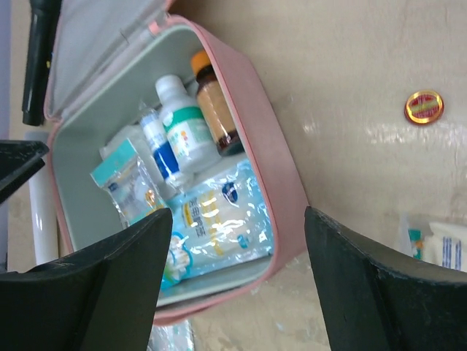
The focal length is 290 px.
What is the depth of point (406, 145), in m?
0.23
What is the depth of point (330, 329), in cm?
10.7
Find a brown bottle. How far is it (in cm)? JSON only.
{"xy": [211, 99], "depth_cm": 25.5}
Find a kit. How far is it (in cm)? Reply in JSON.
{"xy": [114, 49], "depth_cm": 27.0}
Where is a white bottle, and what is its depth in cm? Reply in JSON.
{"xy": [188, 134], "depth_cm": 27.2}
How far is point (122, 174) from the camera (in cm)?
32.8
